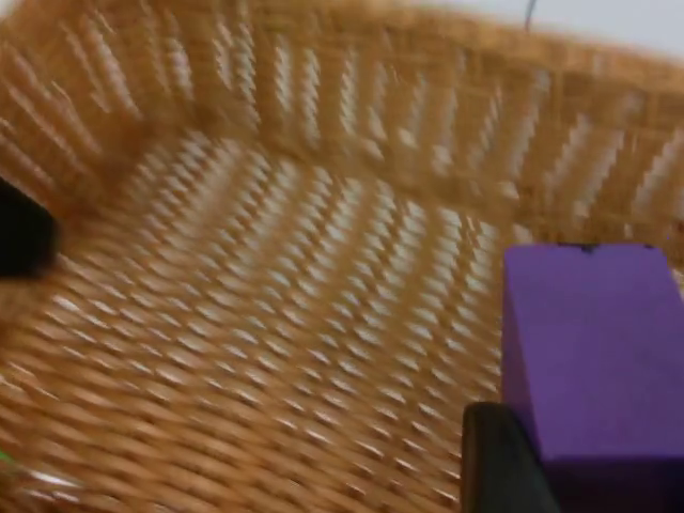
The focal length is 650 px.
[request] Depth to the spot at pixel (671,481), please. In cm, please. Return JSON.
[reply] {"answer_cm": 10.1}
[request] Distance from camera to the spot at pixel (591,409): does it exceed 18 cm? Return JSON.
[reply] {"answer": false}
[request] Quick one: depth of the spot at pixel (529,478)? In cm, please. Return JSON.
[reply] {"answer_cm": 8.6}
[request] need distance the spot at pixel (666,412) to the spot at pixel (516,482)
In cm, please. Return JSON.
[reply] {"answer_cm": 3.1}
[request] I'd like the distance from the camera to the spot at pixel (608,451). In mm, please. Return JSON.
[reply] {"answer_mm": 95}
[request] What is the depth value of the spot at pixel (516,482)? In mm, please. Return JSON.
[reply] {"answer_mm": 85}
